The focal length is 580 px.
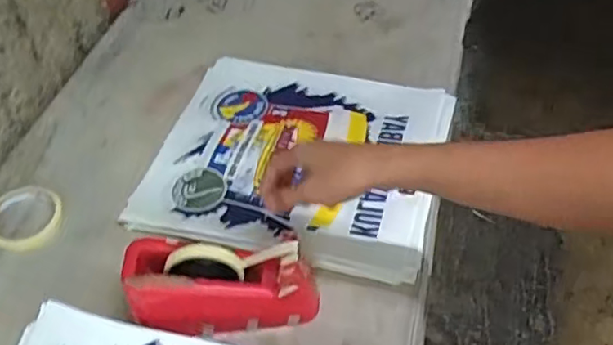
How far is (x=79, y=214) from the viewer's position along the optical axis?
794 mm

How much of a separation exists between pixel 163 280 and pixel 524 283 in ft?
4.159

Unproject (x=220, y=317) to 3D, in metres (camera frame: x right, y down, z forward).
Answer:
(-0.095, 0.159, 0.642)

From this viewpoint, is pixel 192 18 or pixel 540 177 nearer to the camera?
pixel 540 177

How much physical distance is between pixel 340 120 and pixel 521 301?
0.979 m

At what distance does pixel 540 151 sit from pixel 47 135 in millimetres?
747

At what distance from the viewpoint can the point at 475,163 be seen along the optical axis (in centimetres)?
48.9

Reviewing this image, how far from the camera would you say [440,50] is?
40.36 inches

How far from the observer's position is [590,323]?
5.033 feet

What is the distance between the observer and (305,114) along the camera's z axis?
2.949 ft

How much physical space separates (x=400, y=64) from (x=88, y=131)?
0.533m

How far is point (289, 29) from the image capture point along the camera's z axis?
1091 millimetres

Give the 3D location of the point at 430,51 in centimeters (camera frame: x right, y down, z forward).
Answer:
(21.7, -21.2, 102.2)

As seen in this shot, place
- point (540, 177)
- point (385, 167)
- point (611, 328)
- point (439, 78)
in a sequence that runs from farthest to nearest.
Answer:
point (611, 328) → point (439, 78) → point (385, 167) → point (540, 177)

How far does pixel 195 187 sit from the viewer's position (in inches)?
32.03

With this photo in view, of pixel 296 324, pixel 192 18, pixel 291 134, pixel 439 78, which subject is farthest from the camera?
pixel 192 18

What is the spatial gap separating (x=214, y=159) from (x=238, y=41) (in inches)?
13.25

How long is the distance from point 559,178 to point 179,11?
0.880 m

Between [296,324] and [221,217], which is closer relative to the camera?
[296,324]

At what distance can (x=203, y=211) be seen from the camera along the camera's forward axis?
78.3cm

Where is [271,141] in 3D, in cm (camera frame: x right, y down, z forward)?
(-5.1, -4.5, 86.0)

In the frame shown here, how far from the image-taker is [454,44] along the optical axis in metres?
1.061

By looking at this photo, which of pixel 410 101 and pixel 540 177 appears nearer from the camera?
pixel 540 177
